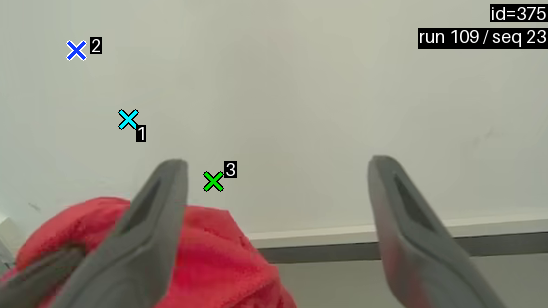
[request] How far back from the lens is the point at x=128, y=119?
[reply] approximately 27.3in
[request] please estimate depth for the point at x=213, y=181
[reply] approximately 28.1in
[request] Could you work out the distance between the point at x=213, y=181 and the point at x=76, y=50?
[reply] approximately 10.7in
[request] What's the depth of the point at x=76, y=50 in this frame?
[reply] approximately 25.7in
